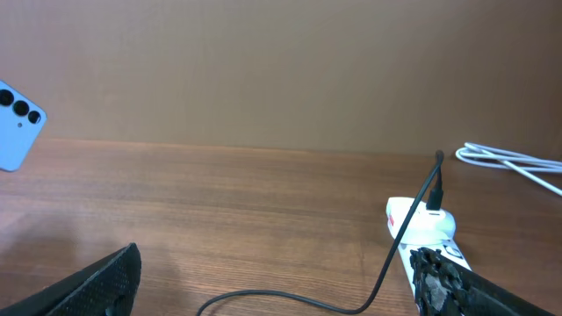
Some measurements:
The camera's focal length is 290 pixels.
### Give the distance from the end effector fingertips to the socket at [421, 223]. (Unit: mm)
286 millimetres

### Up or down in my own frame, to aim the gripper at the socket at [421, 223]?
down

